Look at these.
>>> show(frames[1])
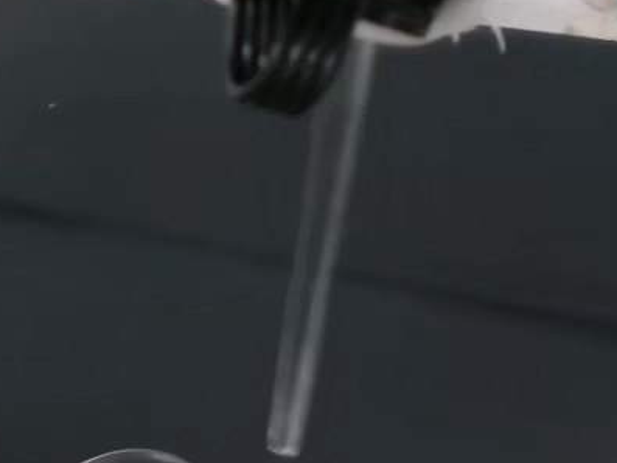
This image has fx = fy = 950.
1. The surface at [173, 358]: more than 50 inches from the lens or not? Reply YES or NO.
NO.
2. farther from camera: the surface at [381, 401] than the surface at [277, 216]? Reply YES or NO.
NO.
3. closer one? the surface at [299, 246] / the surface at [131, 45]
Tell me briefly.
The surface at [299, 246] sits closer.
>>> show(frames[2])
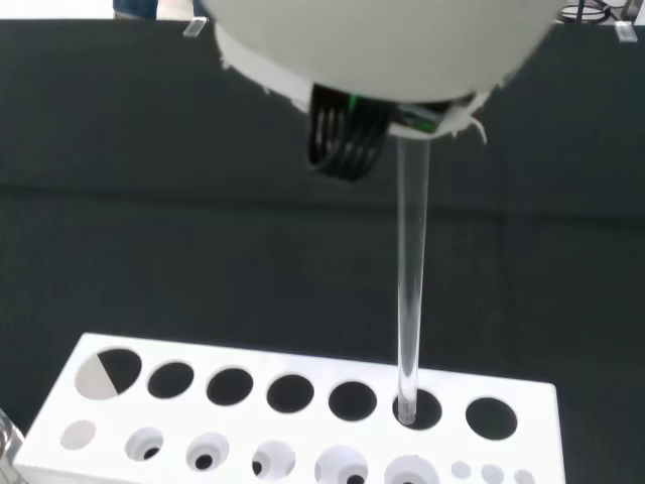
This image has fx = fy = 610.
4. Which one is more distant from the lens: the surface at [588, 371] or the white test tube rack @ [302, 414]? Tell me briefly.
The surface at [588, 371] is farther.
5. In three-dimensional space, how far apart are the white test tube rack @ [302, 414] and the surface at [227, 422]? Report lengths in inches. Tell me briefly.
The distance is about 1.3 inches.
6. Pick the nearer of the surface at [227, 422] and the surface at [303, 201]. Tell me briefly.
The surface at [227, 422] sits closer.
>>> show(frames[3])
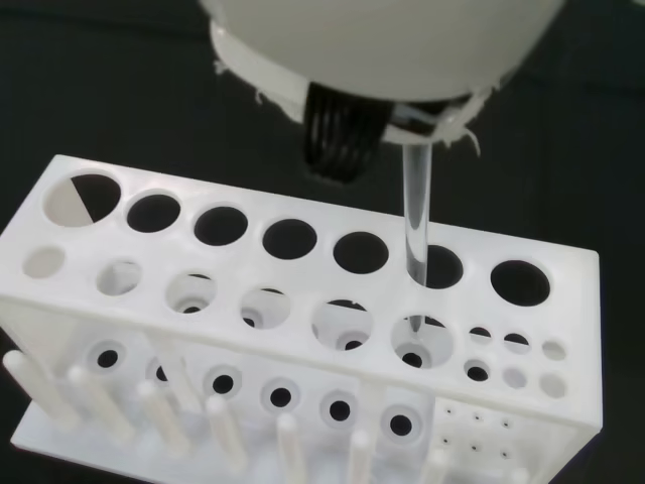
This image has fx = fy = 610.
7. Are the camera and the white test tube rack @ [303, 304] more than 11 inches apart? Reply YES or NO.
NO.
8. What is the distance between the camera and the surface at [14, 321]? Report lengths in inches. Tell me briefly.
Roughly 10.2 inches from the viewpoint.
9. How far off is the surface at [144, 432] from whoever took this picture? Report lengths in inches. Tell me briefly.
Depth: 11.1 inches.
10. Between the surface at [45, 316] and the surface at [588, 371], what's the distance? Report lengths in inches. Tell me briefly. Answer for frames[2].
It's about 14.4 inches.
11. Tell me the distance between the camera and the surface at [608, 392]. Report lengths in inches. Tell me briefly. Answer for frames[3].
11.8 inches from the camera.
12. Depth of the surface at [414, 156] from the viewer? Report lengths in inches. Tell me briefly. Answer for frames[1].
26.8 inches or so.
